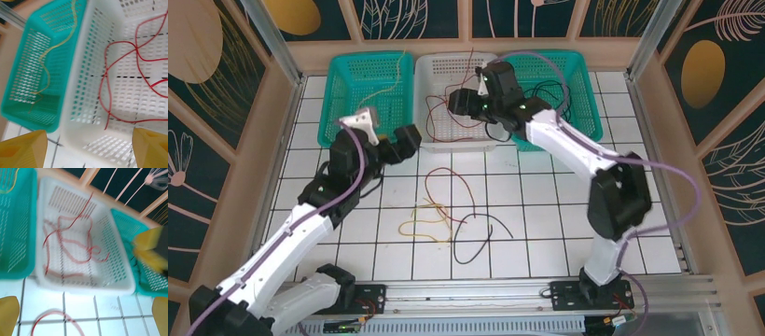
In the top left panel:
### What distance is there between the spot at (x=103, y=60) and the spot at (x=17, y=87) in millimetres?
292

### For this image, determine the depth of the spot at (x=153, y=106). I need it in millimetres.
261

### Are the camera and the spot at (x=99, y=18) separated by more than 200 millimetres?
Yes.

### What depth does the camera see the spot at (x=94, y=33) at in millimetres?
302

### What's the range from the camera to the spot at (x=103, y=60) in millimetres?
319

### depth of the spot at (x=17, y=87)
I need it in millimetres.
441

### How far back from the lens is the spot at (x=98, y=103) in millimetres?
307

